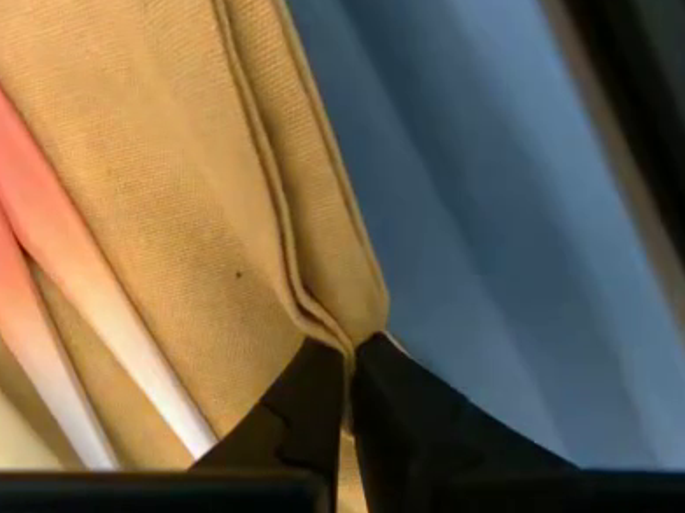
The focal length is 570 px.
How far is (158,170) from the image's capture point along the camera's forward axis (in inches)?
3.84

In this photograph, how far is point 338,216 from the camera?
0.097m

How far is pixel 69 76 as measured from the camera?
92 mm

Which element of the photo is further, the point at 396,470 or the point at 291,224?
the point at 291,224

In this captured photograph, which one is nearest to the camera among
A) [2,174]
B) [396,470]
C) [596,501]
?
[596,501]

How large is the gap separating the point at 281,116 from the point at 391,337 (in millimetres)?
44

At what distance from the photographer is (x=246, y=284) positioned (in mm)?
104

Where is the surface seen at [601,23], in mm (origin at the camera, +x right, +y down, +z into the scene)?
(39, -35, 90)

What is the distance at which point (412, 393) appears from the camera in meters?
0.079

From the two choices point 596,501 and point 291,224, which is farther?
point 291,224

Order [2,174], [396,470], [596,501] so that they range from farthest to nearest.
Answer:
[2,174] → [396,470] → [596,501]

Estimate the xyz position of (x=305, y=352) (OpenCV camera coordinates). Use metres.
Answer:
(-0.006, 0.016, 0.093)

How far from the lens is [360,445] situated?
0.301 feet

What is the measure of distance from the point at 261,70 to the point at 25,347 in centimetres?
7.0

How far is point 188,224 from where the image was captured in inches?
3.97

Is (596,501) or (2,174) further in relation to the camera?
(2,174)

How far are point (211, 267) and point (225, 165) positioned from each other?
0.065 feet

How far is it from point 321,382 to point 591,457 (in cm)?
6.2

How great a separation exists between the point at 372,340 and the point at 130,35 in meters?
0.066

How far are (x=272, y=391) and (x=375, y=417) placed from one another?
16mm

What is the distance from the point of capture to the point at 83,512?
0.033 meters

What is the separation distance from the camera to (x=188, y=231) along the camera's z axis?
0.101 metres

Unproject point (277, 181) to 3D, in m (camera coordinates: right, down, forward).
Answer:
(-0.011, -0.013, 0.094)
